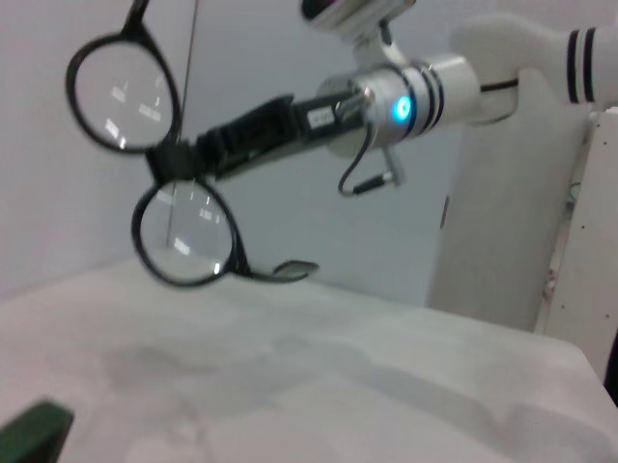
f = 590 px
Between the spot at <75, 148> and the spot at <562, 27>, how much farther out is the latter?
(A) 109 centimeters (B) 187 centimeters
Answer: (A)
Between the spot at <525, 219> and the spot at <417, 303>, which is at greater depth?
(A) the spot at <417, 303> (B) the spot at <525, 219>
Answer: (B)
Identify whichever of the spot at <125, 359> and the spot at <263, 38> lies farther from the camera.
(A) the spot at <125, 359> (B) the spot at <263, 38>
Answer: (B)
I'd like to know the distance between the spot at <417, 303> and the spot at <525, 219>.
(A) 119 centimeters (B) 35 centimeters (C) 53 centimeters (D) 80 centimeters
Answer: (A)
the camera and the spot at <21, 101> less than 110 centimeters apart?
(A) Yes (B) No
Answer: (A)
